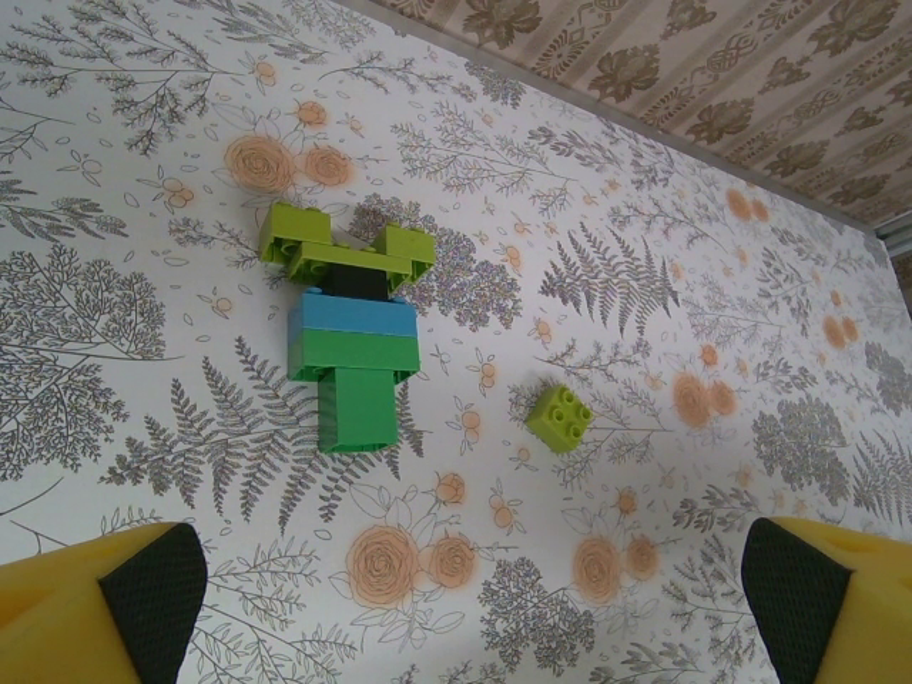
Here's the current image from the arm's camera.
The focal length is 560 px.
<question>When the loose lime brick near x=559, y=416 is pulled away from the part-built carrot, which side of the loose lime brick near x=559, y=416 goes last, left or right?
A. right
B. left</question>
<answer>B.</answer>
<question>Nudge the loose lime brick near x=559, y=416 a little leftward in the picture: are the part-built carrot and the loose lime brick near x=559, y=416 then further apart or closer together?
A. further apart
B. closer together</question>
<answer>B.</answer>
